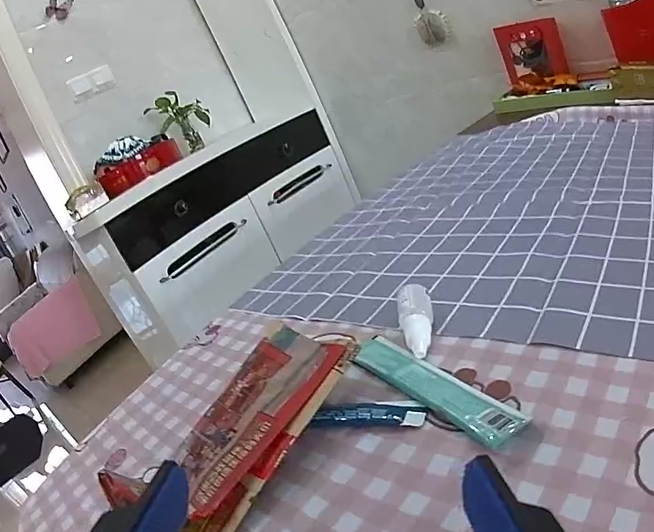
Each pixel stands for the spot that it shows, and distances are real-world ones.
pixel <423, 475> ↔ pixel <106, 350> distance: 120.2 in
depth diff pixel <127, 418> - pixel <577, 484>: 7.8 in
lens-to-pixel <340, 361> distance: 10.4 in
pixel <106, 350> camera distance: 109.9 in
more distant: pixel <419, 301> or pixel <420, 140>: pixel <420, 140>
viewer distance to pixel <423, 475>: 7.9 in
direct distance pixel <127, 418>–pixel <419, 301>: 10.7 in
